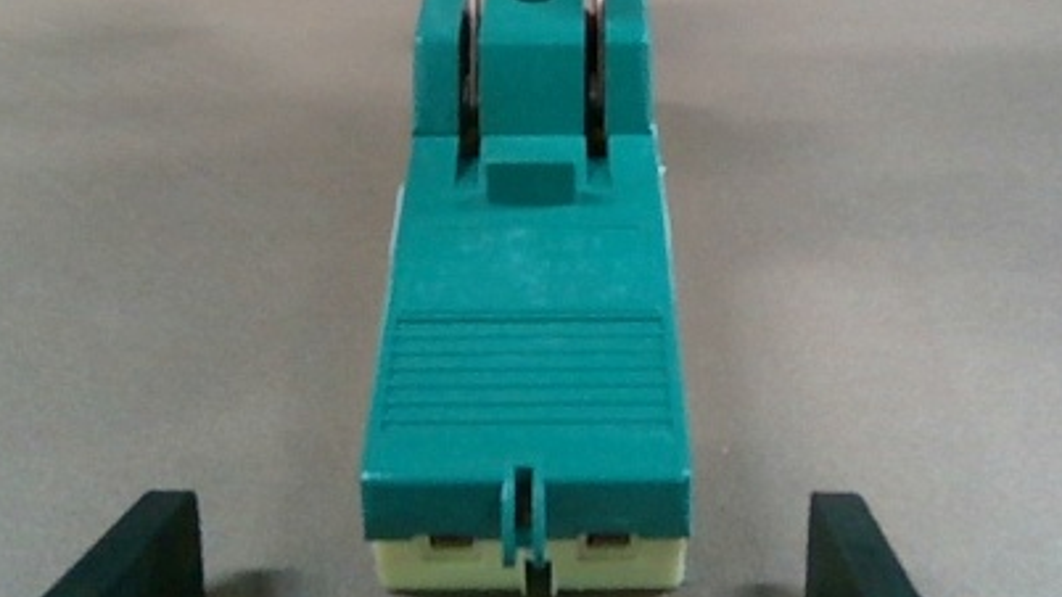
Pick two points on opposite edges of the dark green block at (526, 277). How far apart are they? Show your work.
Physical size ≈ 4.3 cm
Edge pixels: (389, 277), (672, 277)
Size in pixels = 672 - 389 = 283 px
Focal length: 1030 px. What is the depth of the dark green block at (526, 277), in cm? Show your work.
Distance = focal length × physical size / size in pixels = 1030 × 4.3 / 283 = 15.7 cm
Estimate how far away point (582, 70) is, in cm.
17.5
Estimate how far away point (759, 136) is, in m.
0.233
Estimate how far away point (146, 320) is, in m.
0.190
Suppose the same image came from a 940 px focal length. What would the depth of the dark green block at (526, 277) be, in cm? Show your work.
Distance = focal length × physical size / size in pixels = 940 × 4.3 / 283 = 14.3 cm
